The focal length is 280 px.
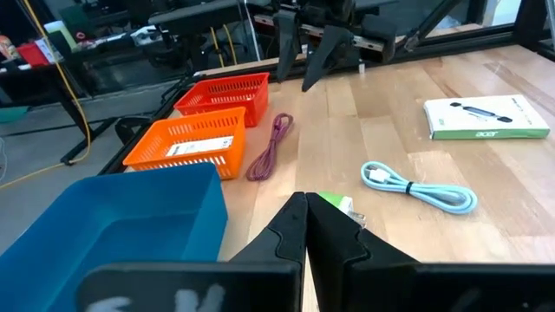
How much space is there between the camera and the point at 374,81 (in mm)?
539

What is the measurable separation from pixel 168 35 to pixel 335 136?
32.83 inches

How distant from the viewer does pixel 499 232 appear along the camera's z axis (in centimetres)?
24.5

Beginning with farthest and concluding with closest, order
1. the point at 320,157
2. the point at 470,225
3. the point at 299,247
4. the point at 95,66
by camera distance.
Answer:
the point at 95,66 > the point at 320,157 > the point at 470,225 > the point at 299,247

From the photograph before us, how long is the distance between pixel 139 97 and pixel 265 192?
3.422m

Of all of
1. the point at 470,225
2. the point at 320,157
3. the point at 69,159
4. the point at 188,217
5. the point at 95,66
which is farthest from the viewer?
the point at 95,66

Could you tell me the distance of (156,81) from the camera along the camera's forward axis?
3.395 meters

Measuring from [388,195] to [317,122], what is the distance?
0.189 metres

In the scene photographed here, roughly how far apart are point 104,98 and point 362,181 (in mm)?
3993

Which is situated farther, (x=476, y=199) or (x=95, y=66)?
(x=95, y=66)

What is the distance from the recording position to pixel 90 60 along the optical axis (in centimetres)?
183.7

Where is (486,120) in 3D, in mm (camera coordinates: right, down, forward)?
(260, -48, 349)

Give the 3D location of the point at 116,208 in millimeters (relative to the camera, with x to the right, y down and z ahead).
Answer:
(-205, 62, 349)

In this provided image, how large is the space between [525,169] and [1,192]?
3082 mm

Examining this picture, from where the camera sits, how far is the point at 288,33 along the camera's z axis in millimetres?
331

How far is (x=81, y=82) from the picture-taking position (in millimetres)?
3467

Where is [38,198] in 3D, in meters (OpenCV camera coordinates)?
(-1.741, 0.283, 2.001)

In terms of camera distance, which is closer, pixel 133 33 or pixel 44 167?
pixel 133 33

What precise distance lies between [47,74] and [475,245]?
8.884ft

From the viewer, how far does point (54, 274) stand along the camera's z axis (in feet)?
0.950

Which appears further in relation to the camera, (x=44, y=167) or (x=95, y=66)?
(x=95, y=66)

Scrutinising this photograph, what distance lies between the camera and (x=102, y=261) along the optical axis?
1.019ft

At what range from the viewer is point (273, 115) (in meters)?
0.507
